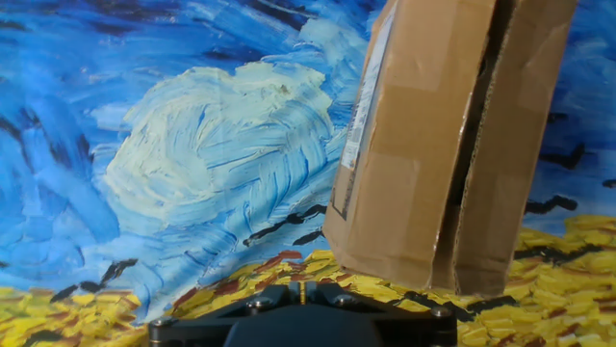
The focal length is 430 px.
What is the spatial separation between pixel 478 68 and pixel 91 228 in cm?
36.9

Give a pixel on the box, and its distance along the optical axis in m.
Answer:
(448, 145), 0.278 m

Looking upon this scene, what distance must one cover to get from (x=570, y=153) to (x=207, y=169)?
1.186 feet

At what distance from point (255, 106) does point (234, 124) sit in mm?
27

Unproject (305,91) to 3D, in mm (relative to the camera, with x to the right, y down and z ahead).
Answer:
(-13, -75, 419)

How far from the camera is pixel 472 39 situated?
0.904 ft

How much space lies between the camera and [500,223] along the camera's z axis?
281mm

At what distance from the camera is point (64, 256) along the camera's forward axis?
409 millimetres

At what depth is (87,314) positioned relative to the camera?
412 millimetres

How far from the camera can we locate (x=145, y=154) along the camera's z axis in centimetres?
41.1

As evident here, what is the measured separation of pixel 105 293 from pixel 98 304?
12mm

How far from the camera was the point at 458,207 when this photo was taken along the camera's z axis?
28.2 cm

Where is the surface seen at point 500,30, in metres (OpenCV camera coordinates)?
(0.113, -0.085, 0.269)

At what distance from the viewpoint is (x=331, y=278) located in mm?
429

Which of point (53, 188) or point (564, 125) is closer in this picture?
point (53, 188)

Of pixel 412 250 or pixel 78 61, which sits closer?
pixel 412 250

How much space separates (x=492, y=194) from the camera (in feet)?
0.906

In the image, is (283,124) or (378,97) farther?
(283,124)
